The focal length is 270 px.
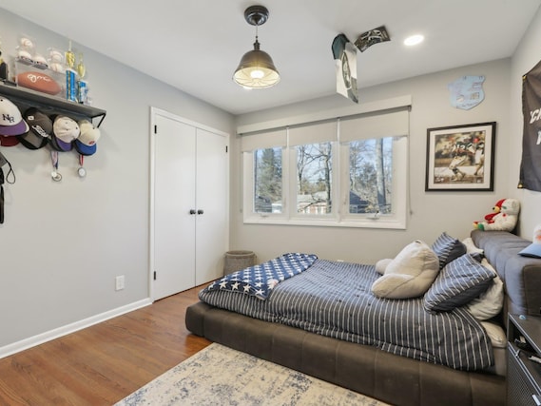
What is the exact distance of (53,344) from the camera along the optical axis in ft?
6.62

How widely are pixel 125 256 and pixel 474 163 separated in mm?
3621

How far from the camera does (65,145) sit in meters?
2.10

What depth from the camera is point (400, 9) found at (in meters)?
1.95

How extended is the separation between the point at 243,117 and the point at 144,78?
161 centimetres

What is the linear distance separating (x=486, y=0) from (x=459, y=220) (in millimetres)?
1863

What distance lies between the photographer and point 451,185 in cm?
283

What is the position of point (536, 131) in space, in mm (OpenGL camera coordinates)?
(1793, 482, -1895)

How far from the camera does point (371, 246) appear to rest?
3.20 m

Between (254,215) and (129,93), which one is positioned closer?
(129,93)

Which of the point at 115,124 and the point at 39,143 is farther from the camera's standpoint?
the point at 115,124

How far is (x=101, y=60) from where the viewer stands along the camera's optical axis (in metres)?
2.42

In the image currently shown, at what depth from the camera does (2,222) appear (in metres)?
1.84

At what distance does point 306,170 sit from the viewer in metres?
3.72

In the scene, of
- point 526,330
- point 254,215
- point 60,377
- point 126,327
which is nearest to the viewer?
point 526,330

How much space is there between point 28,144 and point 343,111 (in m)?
3.11

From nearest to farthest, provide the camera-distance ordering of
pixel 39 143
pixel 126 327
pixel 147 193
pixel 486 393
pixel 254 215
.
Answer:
pixel 486 393 → pixel 39 143 → pixel 126 327 → pixel 147 193 → pixel 254 215

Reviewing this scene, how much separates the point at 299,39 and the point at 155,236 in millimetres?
2425

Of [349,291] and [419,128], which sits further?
[419,128]

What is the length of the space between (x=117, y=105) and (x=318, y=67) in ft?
6.73

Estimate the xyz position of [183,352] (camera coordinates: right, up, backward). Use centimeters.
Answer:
(-65, -112, -198)

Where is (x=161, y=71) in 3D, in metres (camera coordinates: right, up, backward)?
(-1.17, 1.39, -2.79)

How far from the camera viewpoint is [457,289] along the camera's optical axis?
1570 millimetres
